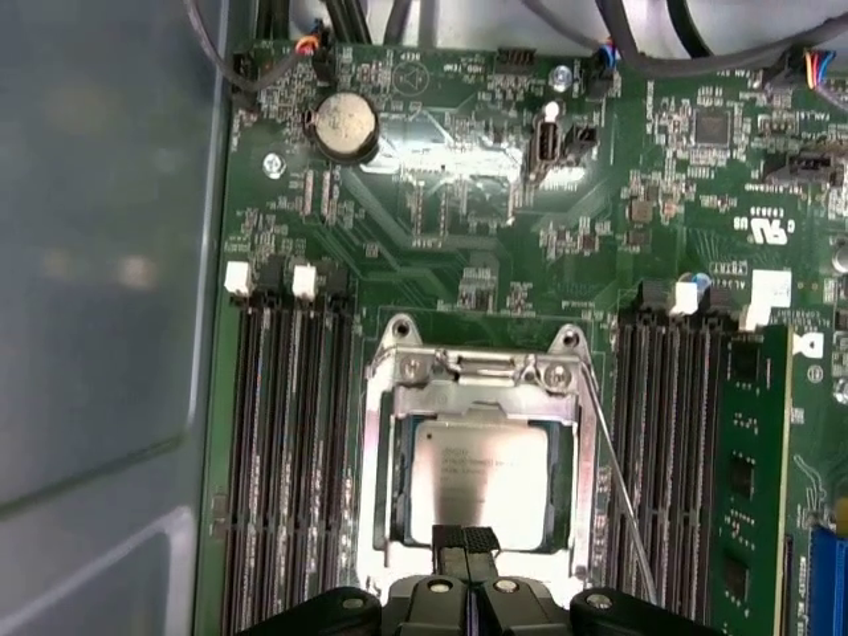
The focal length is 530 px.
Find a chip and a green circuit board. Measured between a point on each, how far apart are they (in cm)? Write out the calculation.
Chip: at (710, 122), depth ≈ 17.5 cm
Green circuit board: at (440, 235), depth ≈ 17.5 cm
Difference across the image ≈ 9.9 cm
Depth difference = 17.5 - 17.5 = 0.0 cm
Distance = √(difference across the image² + depth difference²) = √(9.9² + 0.0²) = 9.9 cm
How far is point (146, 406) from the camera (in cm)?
14.1
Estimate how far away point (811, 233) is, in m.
0.173
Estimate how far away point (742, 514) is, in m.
0.152
